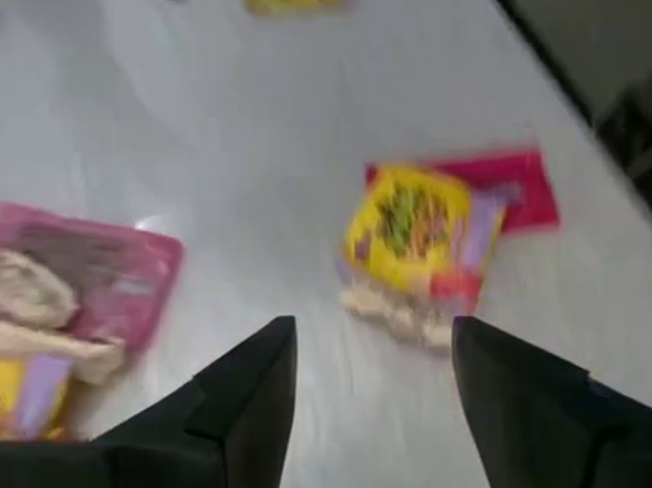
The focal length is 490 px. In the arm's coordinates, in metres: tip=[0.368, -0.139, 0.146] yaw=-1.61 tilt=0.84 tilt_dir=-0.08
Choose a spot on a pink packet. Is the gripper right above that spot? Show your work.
Pink packet: pixel (119, 262)
Spot straight below the gripper: (342, 441)
Offset right in the image: about -0.122 m
Offset up in the image: about 0.091 m
Image right, in the arm's axes = (cos(yaw), sin(yaw)) = (cos(-1.61), sin(-1.61)) = (-0.039, -0.999)
Image up, in the arm's axes = (-sin(yaw), cos(yaw)) = (0.999, -0.039)
Move = offset right * image right + offset up * image up = -0.122 * (-0.039, -0.999) + 0.091 * (0.999, -0.039) = (0.096, 0.118) m
New position = tip + move = (0.368, -0.139) + (0.096, 0.118) = (0.464, -0.021) m
Length of the move = sqrt(0.096^2 + 0.118^2) = 0.152 m
Lined up (within 0.02 m)? 0.152 >= 0.02, so no
